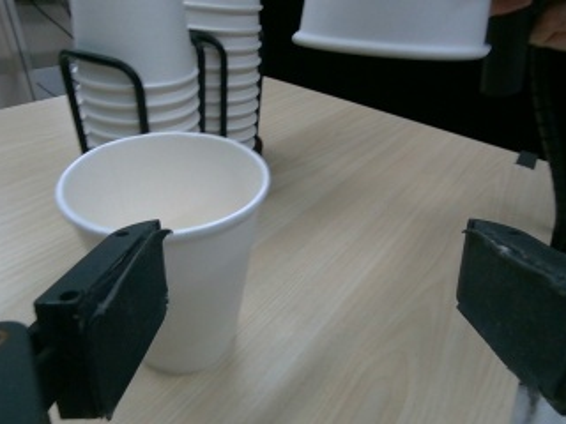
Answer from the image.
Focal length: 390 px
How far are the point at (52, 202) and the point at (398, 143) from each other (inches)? Approximately 14.5 inches.
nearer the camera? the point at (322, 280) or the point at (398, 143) Pretty sure it's the point at (322, 280).
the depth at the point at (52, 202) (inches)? Estimated at 12.5 inches.
